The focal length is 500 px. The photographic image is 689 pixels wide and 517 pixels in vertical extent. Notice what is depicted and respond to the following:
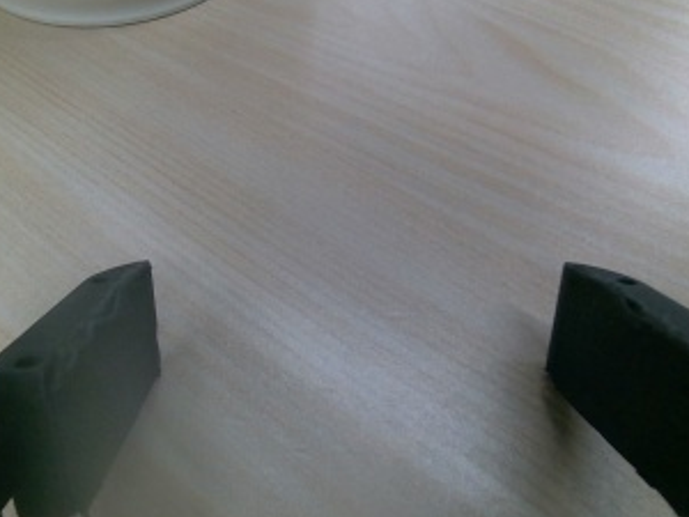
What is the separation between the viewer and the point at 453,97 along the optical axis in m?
0.148

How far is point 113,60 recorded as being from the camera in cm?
14.6

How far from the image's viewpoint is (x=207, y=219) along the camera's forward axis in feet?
0.398

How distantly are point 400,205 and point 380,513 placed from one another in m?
0.071

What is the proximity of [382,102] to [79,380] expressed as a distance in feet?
0.370

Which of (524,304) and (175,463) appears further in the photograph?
(524,304)

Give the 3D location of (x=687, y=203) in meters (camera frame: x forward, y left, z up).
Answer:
(0.134, -0.088, 0.014)

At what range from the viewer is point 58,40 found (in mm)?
150

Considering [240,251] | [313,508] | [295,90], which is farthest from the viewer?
[295,90]

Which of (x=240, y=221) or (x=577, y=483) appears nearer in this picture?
(x=577, y=483)

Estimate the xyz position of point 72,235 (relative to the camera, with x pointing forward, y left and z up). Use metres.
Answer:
(0.115, 0.065, 0.006)

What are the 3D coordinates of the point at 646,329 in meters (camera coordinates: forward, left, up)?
(0.074, -0.043, -0.010)

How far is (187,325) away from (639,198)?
0.386 ft

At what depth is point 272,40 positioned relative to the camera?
0.155 m

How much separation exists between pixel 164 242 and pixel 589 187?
4.31 inches

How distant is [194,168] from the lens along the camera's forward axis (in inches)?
5.08

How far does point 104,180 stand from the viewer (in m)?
0.124

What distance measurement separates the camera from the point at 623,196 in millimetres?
134

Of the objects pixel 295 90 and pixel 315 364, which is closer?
pixel 315 364

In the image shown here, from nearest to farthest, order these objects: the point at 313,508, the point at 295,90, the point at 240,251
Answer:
the point at 313,508 → the point at 240,251 → the point at 295,90

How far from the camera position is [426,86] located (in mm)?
149

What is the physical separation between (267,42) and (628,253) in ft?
0.385
